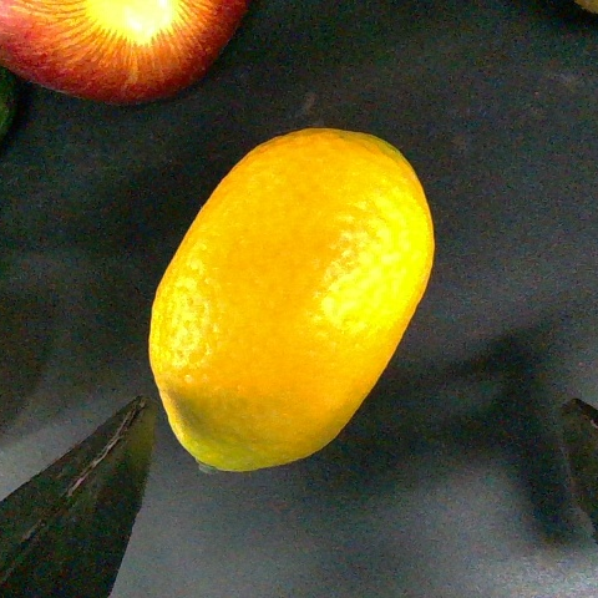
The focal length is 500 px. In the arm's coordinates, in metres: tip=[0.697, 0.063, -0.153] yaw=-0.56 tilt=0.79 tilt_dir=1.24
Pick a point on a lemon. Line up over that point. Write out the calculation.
Lemon: at (293, 300)
Where the gripper would land: (350, 416)
Offset right in the image ≈ -0.008 m
Offset up in the image ≈ 0.020 m
Image right, in the arm's axes = (cos(yaw), sin(yaw)) = (cos(-0.56), sin(-0.56)) = (0.847, -0.531)
Image up, in the arm's axes = (-sin(yaw), cos(yaw)) = (0.531, 0.847)
Move = offset right × image right + offset up × image up = -0.008 × (0.847, -0.531) + 0.020 × (0.531, 0.847) = (0.004, 0.021) m
Target = tip + move = (0.697, 0.063) + (0.004, 0.021) = (0.701, 0.084) m
Length of the move = √(0.004² + 0.021²) = 0.021 m
Lined up before moving (within 0.02 m)? 0.021 ≥ 0.02, so no
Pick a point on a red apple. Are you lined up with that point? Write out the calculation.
Red apple: at (101, 42)
Where the gripper would land: (350, 416)
Offset right in the image ≈ -0.051 m
Offset up in the image ≈ 0.077 m
Image right, in the arm's axes = (cos(yaw), sin(yaw)) = (cos(-0.56), sin(-0.56)) = (0.847, -0.531)
Image up, in the arm's axes = (-sin(yaw), cos(yaw)) = (0.531, 0.847)
Move = offset right × image right + offset up × image up = -0.051 × (0.847, -0.531) + 0.077 × (0.531, 0.847) = (-0.002, 0.092) m
Target = tip + move = (0.697, 0.063) + (-0.002, 0.092) = (0.695, 0.155) m
Length of the move = √((-0.002)² + 0.092²) = 0.092 m
Lined up (within 0.02 m)? 0.092 ≥ 0.02, so no
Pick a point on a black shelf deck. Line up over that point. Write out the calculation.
Black shelf deck: at (511, 187)
Where the gripper would land: (350, 416)
Offset right in the image ≈ 0.040 m
Offset up in the image ≈ 0.060 m
Image right, in the arm's axes = (cos(yaw), sin(yaw)) = (cos(-0.56), sin(-0.56)) = (0.847, -0.531)
Image up, in the arm's axes = (-sin(yaw), cos(yaw)) = (0.531, 0.847)
Move = offset right × image right + offset up × image up = 0.040 × (0.847, -0.531) + 0.060 × (0.531, 0.847) = (0.066, 0.030) m
Target = tip + move = (0.697, 0.063) + (0.066, 0.030) = (0.763, 0.093) m
Length of the move = √(0.066² + 0.030²) = 0.072 m
Lined up before moving (within 0.02 m)? 0.072 ≥ 0.02, so no
